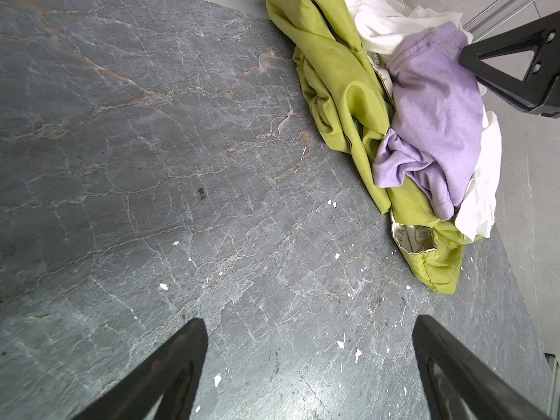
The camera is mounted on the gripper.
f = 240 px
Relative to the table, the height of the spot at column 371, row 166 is 22 mm.
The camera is 188 mm above the table.
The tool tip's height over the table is 102 mm.
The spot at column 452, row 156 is 86 mm above the table.
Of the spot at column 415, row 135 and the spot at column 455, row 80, the spot at column 415, row 135 is lower.
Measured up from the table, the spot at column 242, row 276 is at 0 mm.
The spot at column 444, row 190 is 62 mm above the table.
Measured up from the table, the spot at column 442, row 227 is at 36 mm.
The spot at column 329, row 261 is 0 mm above the table.
